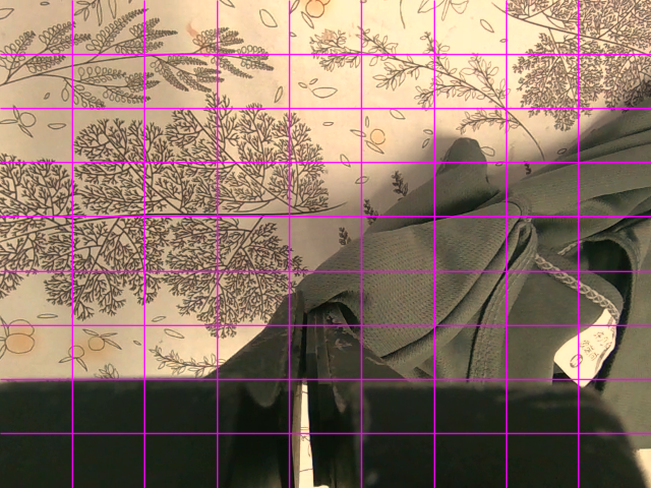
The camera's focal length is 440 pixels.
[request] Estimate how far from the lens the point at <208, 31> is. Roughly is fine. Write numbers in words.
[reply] Eighteen centimetres.
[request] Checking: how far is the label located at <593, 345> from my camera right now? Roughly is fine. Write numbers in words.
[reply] Eighteen centimetres.
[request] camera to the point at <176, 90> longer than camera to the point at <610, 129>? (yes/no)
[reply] No.
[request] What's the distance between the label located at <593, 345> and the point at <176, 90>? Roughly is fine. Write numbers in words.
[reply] Twenty-one centimetres.
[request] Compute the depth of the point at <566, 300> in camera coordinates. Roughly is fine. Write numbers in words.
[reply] Eighteen centimetres.
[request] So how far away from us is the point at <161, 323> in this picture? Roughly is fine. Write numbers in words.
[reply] Nineteen centimetres.
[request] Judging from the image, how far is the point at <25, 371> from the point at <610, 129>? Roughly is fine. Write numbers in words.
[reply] Thirty centimetres.
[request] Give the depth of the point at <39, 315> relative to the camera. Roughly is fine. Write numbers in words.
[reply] Eighteen centimetres.
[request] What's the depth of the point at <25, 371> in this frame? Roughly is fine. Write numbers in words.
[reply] Eighteen centimetres.
